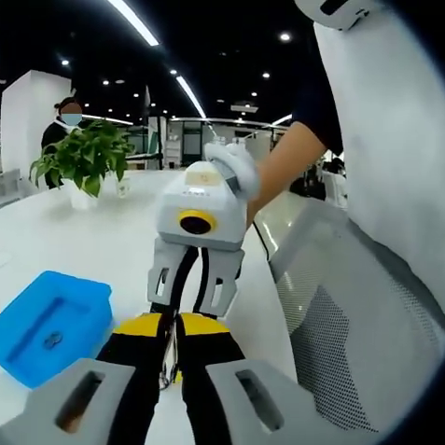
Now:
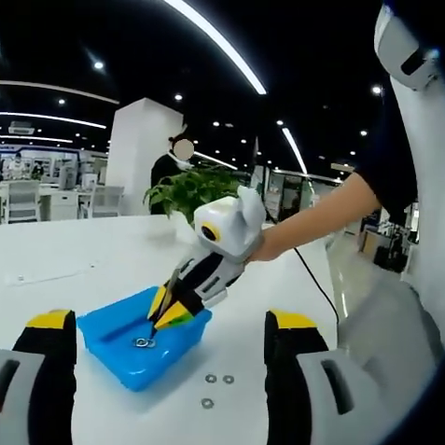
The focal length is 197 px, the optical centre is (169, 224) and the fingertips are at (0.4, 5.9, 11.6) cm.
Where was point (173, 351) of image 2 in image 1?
[85, 338]
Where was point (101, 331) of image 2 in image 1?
[9, 343]
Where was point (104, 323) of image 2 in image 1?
[10, 331]
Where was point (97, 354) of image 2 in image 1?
[13, 372]
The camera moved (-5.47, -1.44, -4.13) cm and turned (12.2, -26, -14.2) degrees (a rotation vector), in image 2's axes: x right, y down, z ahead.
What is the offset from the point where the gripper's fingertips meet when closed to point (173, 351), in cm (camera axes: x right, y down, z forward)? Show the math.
Same point in image 1: (85, 338)
Lens distortion: too large to triangulate
Depth ≈ 20.2 cm
Right of the camera ≈ 0.5 cm
Down from the camera ≈ 15.3 cm
Offset = (right, down, depth) - fingertips = (0.5, 15.3, 20.2) - (0.4, 5.9, 11.6) = (0.1, 9.4, 8.6) cm
Would closing now pinch that exact spot? no
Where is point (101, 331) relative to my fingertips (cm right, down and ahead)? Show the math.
Same point in image 1: (9, 343)
Lens distortion: too large to triangulate
Depth ≈ 24.8 cm
Right of the camera ≈ -10.1 cm
Down from the camera ≈ 15.9 cm
Offset = (right, down, depth) - fingertips = (-10.1, 15.9, 24.8) - (0.4, 5.9, 11.6) = (-10.5, 10.0, 13.2) cm
Would closing now pinch that exact spot? no
